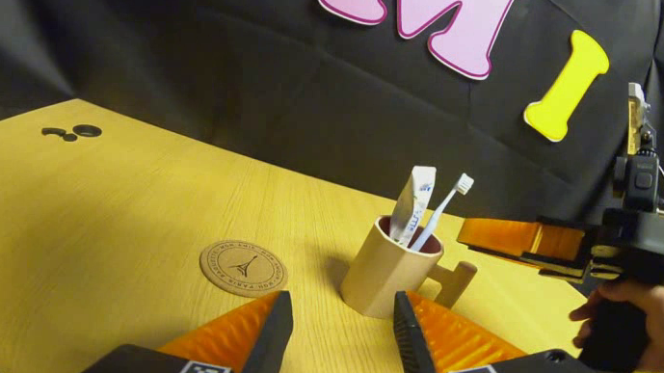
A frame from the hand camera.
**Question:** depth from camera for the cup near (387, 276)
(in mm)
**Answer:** 272 mm.

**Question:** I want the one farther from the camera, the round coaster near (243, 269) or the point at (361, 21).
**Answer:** The point at (361, 21).

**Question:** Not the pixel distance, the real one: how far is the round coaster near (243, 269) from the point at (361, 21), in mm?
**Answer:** 435 mm.

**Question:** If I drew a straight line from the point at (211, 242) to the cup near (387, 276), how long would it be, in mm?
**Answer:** 188 mm.

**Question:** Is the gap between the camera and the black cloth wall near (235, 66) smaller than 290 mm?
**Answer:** No.

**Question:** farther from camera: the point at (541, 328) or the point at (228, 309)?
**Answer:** The point at (541, 328).

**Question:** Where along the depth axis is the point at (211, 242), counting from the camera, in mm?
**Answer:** 315 mm.

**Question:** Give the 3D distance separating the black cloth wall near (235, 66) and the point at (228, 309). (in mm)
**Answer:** 415 mm.

